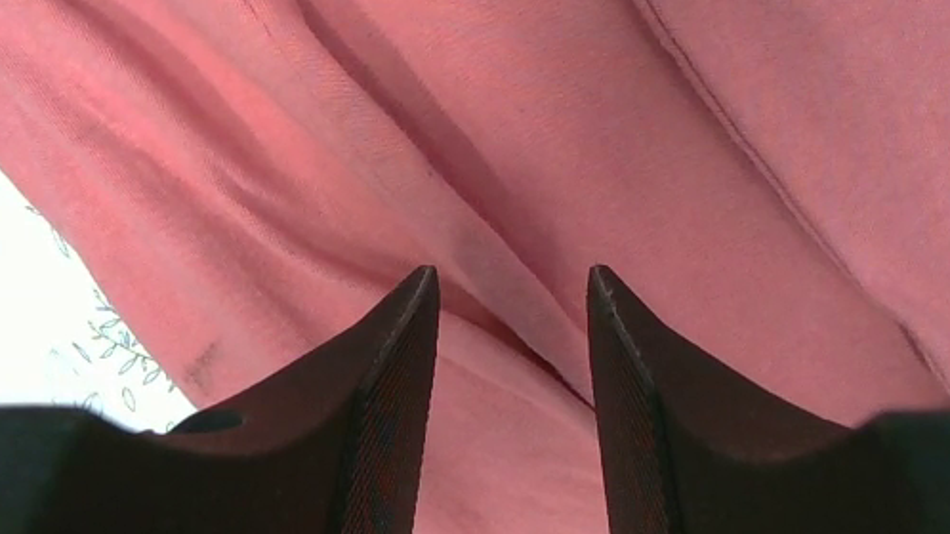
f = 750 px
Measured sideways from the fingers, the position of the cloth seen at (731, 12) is four centimetres right.
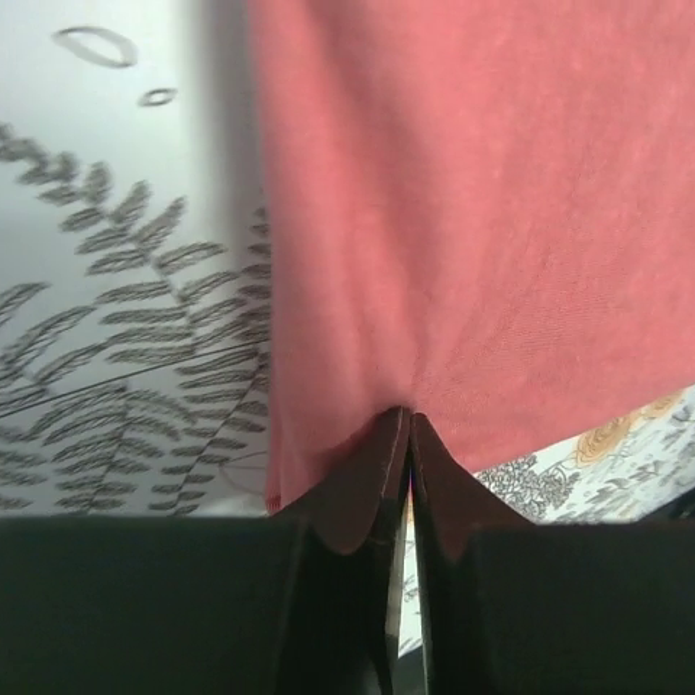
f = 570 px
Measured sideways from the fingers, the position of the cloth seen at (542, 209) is three centimetres right.
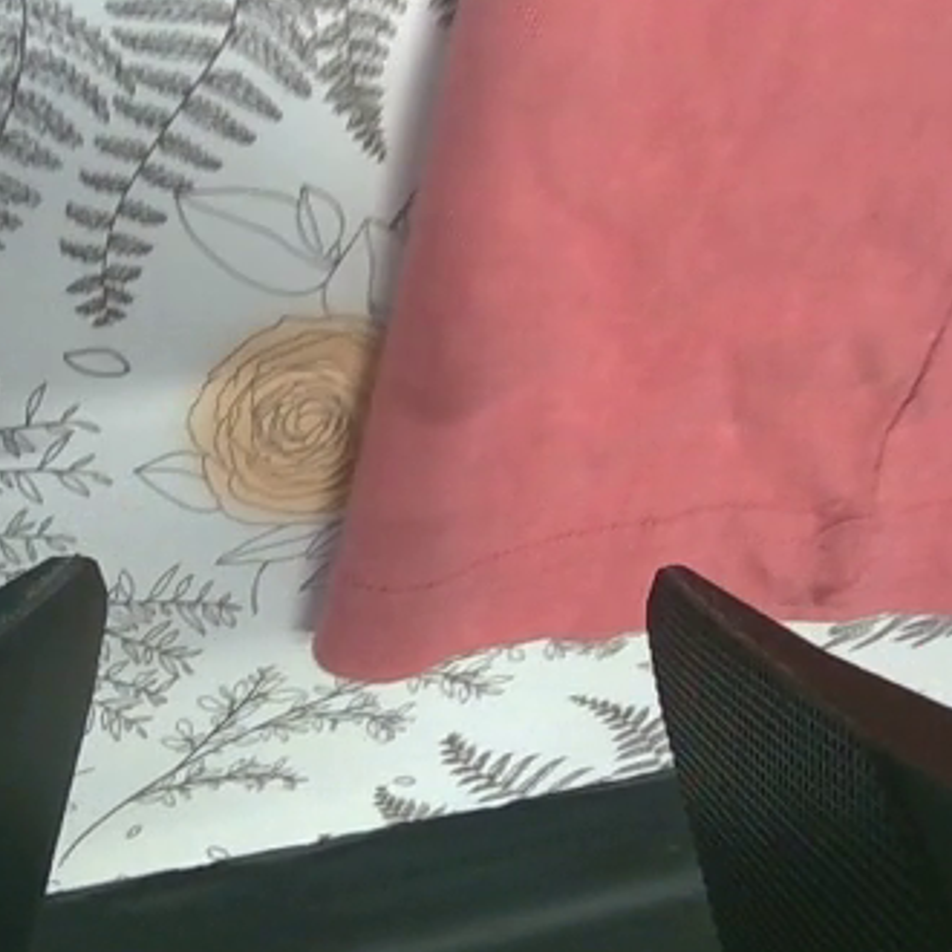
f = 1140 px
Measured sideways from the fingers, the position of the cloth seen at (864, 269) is eight centimetres right.
